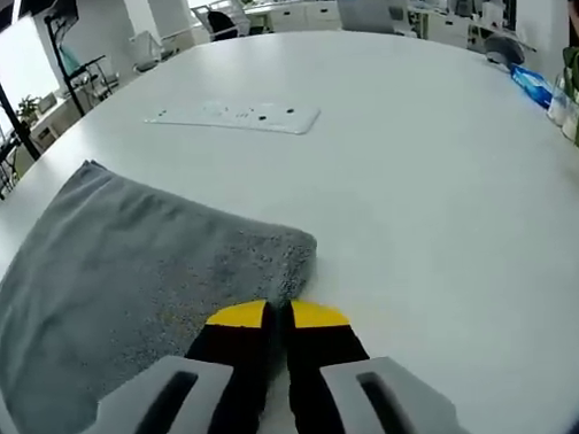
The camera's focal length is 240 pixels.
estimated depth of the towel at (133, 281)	13.6 cm
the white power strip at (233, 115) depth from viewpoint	28.3 cm
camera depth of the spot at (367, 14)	140.7 cm
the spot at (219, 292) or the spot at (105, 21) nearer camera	The spot at (219, 292)
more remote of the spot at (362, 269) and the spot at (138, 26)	The spot at (138, 26)
